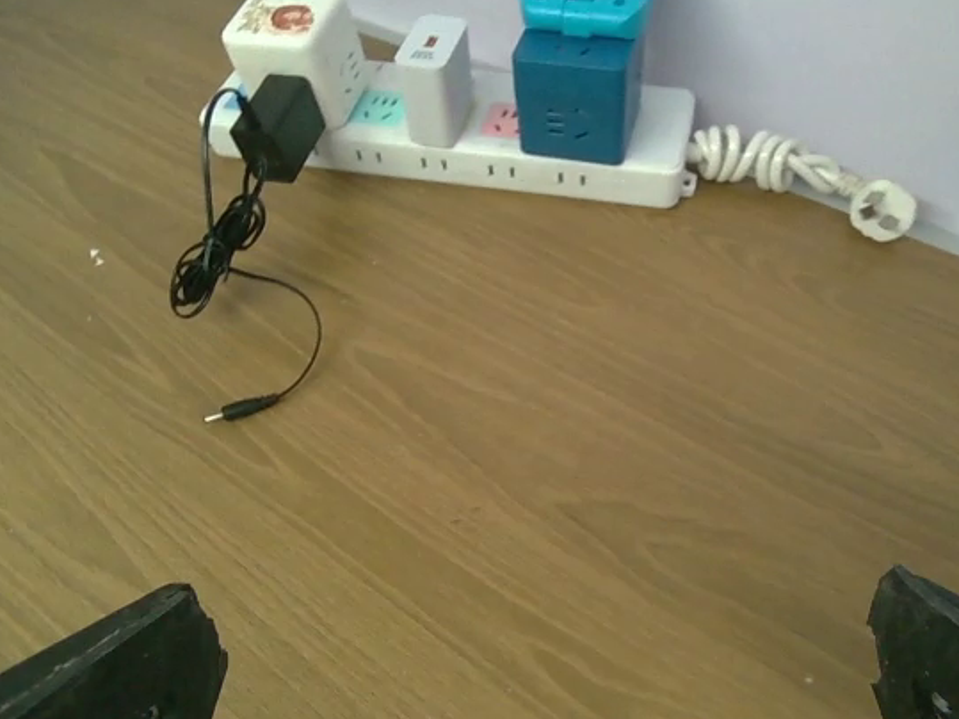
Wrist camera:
Query: Suppose the black adapter stays put and the blue cube located at column 584, row 59 is blown toward it. Would the blue cube located at column 584, row 59 drift to the right in the photo?
Result: No
Query: A lid slides in horizontally and hides the black adapter only after hiding the blue cube located at column 584, row 59. From which side of the image does it enter: right or left?
Result: Right
Query: Pushing it away from the image centre, which direction does the white cube located at column 294, row 41 go: right or left?
Result: Left
Query: Which side border of the image, left or right, has more space between it and the white cube located at column 294, row 41?
Result: Right
